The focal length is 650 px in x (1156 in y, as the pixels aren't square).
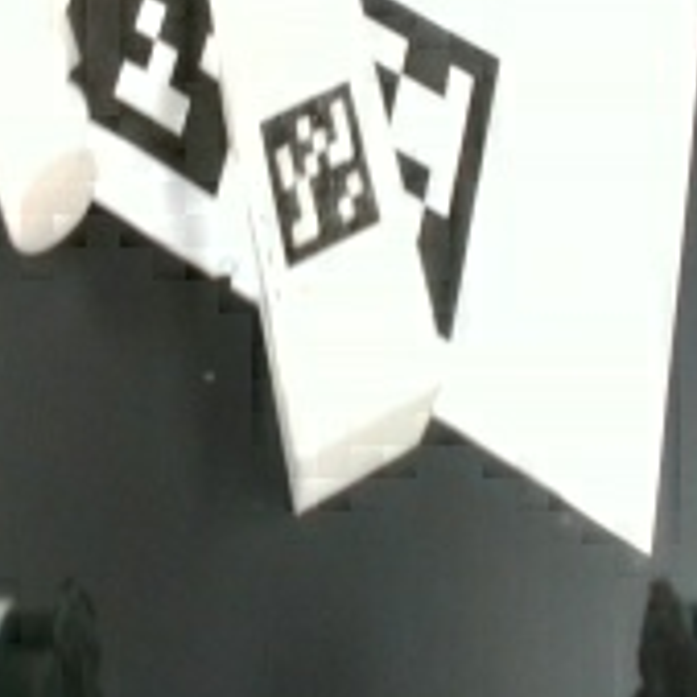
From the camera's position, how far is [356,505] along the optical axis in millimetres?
149

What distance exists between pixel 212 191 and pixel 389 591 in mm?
69

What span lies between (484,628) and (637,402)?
0.161 feet

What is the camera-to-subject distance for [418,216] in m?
0.163

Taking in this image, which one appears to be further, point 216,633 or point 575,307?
point 575,307

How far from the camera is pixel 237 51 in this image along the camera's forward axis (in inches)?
5.28

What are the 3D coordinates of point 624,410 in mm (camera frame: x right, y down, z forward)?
(65, 8, 158)

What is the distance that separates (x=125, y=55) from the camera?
165 millimetres

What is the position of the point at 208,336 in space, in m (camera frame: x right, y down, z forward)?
(-0.033, -0.002, 0.153)

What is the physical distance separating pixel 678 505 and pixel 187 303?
0.118 meters

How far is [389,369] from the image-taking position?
0.407ft

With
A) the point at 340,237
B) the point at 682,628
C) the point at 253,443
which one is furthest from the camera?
the point at 253,443

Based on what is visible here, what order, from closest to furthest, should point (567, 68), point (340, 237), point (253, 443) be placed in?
point (340, 237) → point (253, 443) → point (567, 68)

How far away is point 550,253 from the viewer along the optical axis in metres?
0.164

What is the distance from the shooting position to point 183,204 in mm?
158

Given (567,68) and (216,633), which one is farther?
(567,68)

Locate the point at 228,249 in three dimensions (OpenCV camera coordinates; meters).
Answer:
(-0.029, -0.014, 0.157)

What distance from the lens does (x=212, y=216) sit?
0.520 feet

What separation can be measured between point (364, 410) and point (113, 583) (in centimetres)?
6.2

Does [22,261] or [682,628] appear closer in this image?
[682,628]

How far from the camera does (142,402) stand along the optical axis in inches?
5.87

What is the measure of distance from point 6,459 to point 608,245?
14.6 centimetres

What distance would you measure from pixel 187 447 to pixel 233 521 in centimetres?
1.4
